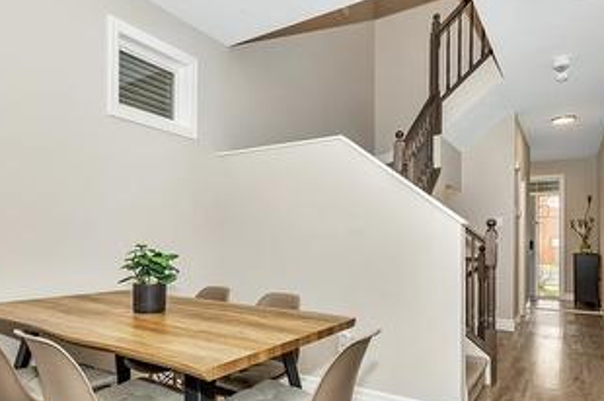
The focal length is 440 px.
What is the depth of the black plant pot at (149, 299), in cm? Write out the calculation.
Endpoints: (132, 298), (167, 298)
Actual size ≈ 16.4 cm
Size in the image = 167 - 132 = 35 px
Depth = focal length * actual size / size in the image = 440 * 16.4 / 35 = 206.2 cm
